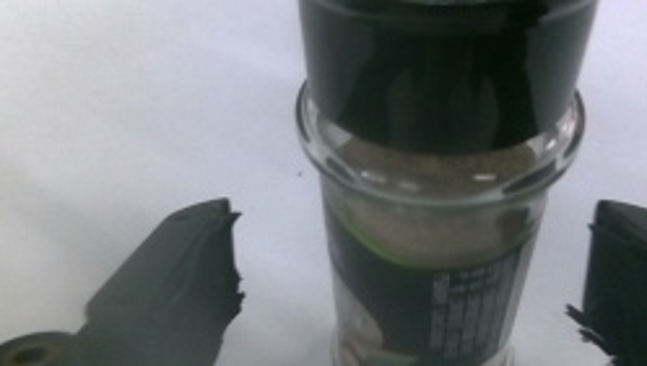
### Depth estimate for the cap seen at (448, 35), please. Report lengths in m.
0.060

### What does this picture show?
A glass jar of brownish powder with a black cap and a dark label stands on a white surface between two dark gripper fingers.

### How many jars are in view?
One

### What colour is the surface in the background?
White

